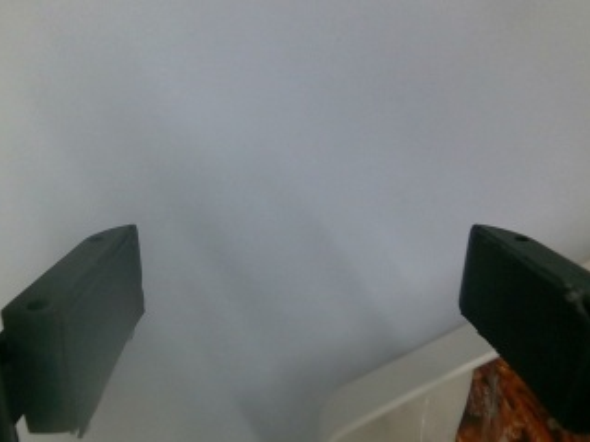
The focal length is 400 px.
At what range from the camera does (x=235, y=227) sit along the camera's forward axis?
21.9cm

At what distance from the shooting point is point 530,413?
0.223 m

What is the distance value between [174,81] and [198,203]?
2.61 inches

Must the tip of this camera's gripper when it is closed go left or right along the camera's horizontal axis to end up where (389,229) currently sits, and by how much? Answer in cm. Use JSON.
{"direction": "right", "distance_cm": 5.0}

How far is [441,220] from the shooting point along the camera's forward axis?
22.1 centimetres

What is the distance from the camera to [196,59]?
0.209 m

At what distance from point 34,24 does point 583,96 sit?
29.3 centimetres

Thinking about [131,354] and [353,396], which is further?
[131,354]

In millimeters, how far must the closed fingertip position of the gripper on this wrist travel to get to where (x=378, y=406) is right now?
106

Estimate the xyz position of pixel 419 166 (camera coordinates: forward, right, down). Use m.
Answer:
(0.218, 0.066, -0.029)

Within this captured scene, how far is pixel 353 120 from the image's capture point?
8.46 inches

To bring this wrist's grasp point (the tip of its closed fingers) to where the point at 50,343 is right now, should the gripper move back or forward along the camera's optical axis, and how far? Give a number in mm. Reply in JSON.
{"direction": "back", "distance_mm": 52}

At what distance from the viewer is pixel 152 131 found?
21.2 cm

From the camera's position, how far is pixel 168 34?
207 mm

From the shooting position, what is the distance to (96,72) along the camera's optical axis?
8.19 inches

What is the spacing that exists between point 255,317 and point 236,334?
0.014 metres

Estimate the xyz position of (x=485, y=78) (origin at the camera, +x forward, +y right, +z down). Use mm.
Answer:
(215, 99, -75)

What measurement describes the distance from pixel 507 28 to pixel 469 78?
0.102ft

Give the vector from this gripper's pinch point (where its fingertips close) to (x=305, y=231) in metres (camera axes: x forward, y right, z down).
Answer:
(0.107, 0.004, -0.001)

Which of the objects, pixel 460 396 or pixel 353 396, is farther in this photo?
pixel 460 396

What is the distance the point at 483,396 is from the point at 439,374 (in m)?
0.066

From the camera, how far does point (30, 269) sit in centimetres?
21.8

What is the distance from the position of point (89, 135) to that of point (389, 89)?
6.44 inches

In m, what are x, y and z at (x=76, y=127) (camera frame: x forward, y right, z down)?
(0.211, -0.120, -0.051)
